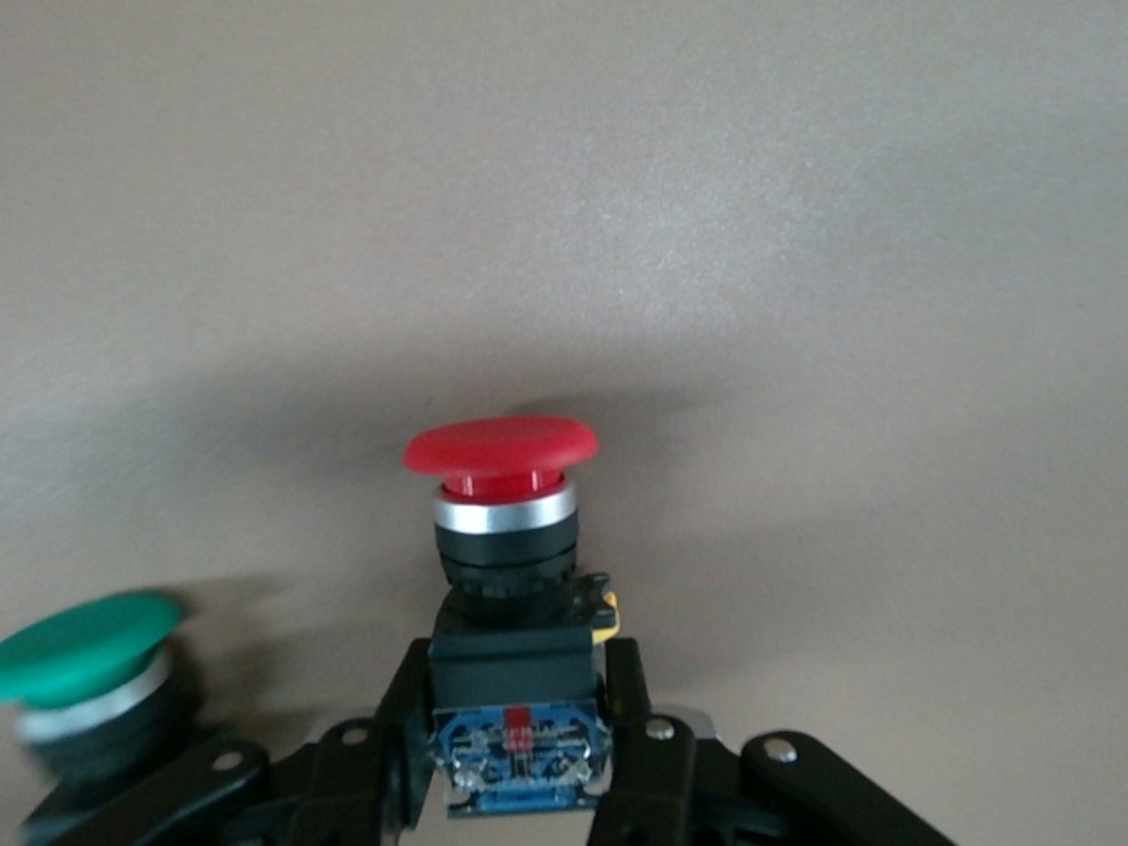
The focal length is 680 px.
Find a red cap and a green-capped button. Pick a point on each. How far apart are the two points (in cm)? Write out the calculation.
Red cap: at (499, 459), depth ≈ 13.5 cm
Green-capped button: at (80, 653), depth ≈ 15.0 cm
Gap across the image ≈ 10.5 cm
Depth gap = 15.0 − 13.5 = 1.5 cm
Total distance = √(gap across the image² + depth gap²) = √(10.5² + 1.5²) = 10.6 cm
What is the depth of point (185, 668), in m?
0.173
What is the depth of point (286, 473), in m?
0.166
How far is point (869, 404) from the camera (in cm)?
16.5
